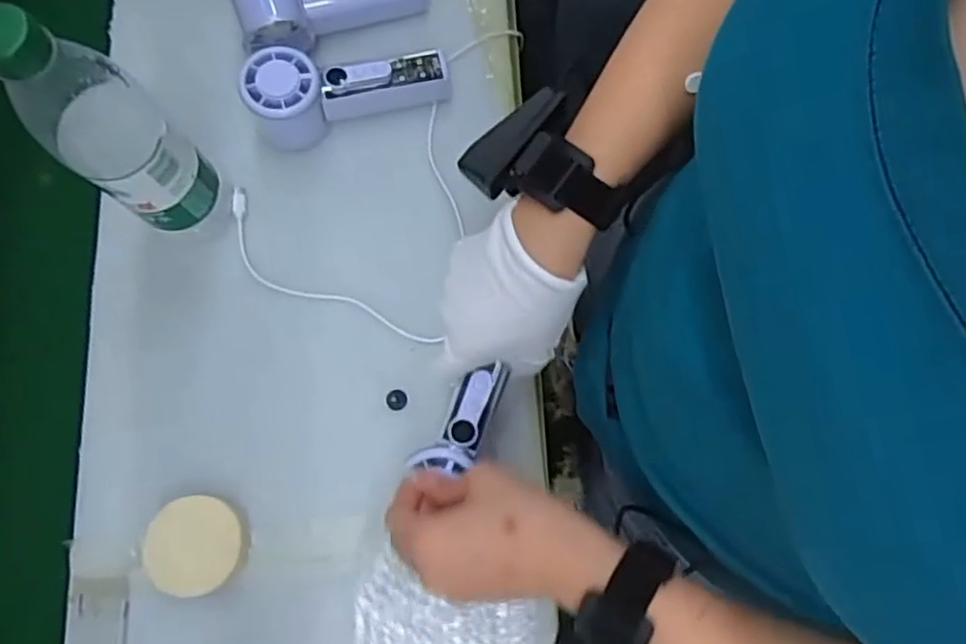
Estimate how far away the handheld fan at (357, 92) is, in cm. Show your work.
Edge pixels: (240, 95), (450, 95)
Real size ≈ 16.2 cm
Size in pixels = 450 - 240 = 210 px
Focal length ≈ 680 px
Distance from the camera = focal length · real size / size in pixels = 680 · 16.2 / 210 = 52.5 cm
